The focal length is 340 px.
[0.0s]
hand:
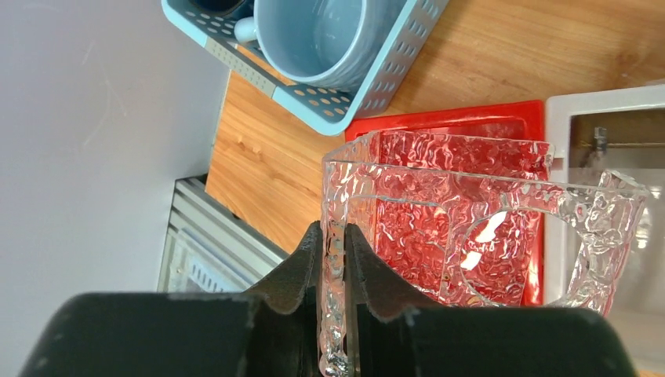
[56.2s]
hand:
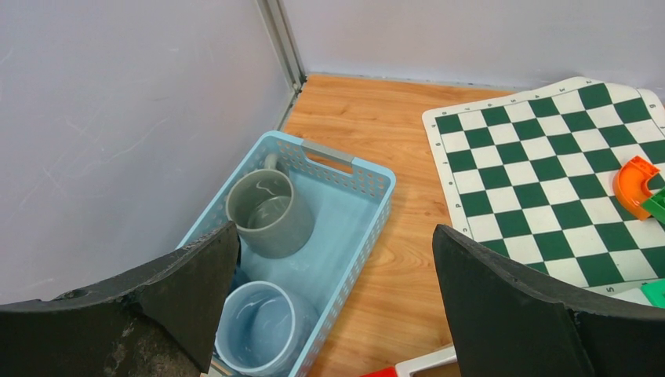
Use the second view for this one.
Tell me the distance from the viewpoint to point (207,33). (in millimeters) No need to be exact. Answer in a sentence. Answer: By my estimate, point (207,33) is 461 mm from the camera.
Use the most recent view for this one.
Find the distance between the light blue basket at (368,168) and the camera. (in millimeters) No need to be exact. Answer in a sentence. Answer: Looking through the camera, the light blue basket at (368,168) is about 426 mm away.
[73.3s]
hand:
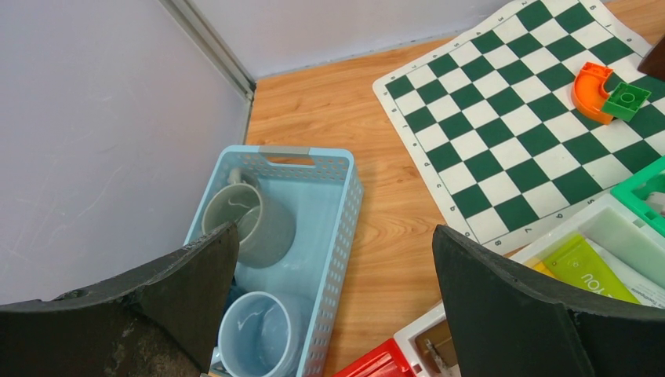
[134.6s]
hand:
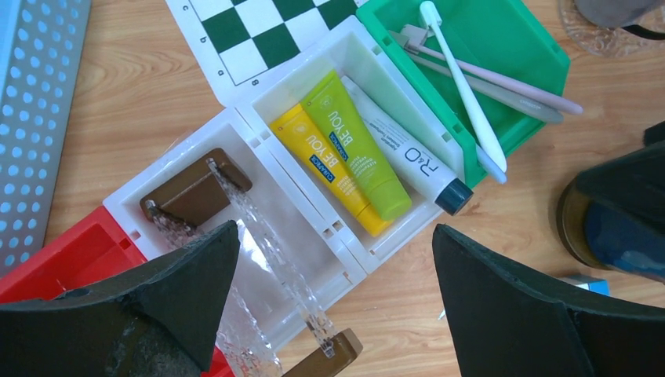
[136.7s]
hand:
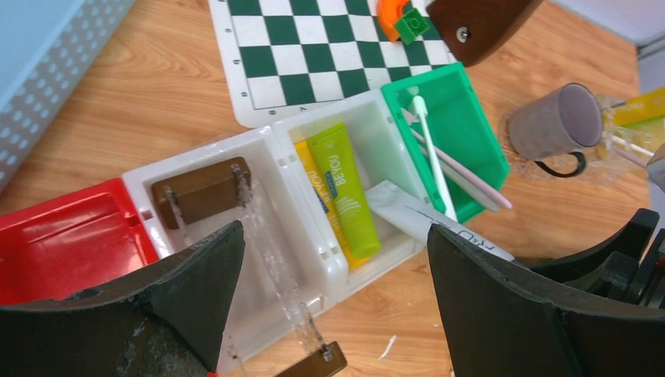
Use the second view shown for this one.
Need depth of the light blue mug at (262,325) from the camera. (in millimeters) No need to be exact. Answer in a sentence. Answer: The light blue mug at (262,325) has a depth from the camera of 419 mm.
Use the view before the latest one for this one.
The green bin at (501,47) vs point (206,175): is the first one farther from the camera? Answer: Yep
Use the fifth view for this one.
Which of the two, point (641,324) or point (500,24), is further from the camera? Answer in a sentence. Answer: Given point (641,324) and point (500,24), the farther one from the lens is point (500,24).
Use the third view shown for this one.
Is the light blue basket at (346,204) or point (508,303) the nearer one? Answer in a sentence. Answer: Of the light blue basket at (346,204) and point (508,303), the camera is closer to point (508,303).
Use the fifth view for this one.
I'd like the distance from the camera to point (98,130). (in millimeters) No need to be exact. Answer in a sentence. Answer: The camera's distance to point (98,130) comes out to 312 mm.
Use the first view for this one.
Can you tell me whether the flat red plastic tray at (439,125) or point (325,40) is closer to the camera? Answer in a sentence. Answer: Of the flat red plastic tray at (439,125) and point (325,40), nearest the camera position is the flat red plastic tray at (439,125).
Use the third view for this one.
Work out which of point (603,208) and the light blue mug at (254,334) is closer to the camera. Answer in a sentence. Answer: When point (603,208) and the light blue mug at (254,334) are compared by distance to the camera, the closer is point (603,208).
